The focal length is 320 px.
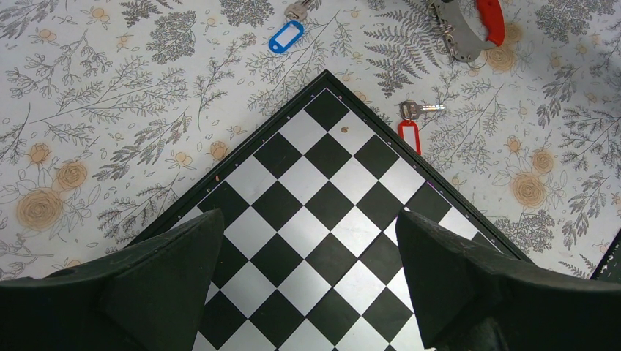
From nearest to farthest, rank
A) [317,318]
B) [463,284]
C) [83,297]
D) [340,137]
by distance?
[83,297] < [463,284] < [317,318] < [340,137]

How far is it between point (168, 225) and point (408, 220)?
23.3 centimetres

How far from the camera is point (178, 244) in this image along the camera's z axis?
10.2 cm

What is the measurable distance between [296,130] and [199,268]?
0.22 m

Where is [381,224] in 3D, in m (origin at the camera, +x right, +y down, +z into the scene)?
(0.067, 0.045, 0.307)

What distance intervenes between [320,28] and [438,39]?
0.15m

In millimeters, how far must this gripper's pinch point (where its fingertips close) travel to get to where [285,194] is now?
156

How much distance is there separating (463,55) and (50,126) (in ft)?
1.53

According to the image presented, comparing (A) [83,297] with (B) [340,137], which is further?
(B) [340,137]

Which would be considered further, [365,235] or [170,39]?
[170,39]

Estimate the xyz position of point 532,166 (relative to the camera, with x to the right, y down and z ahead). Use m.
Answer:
(0.256, -0.015, 0.363)

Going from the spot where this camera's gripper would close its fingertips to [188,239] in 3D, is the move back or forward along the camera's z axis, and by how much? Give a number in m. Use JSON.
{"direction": "back", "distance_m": 0.039}

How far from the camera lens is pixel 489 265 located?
0.266 ft

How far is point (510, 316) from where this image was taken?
6.4cm

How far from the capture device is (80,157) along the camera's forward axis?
310 millimetres

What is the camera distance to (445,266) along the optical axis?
95 mm

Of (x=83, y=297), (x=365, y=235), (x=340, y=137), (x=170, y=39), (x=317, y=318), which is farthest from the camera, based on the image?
(x=170, y=39)

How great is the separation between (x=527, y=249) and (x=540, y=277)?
0.33 m

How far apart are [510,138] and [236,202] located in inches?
12.63

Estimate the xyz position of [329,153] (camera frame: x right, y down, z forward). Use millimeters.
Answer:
(18, -25, 317)

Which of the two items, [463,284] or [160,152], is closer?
[463,284]

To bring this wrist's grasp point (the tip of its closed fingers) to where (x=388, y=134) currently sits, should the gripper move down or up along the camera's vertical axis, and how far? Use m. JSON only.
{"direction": "up", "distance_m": 0.065}

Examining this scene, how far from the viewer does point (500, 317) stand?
6.7 centimetres

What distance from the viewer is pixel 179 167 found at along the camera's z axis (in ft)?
1.05

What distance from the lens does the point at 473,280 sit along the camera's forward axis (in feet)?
0.26

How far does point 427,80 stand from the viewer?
37.3 cm

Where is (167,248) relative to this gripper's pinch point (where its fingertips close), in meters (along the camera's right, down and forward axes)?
(-0.042, 0.002, -0.054)
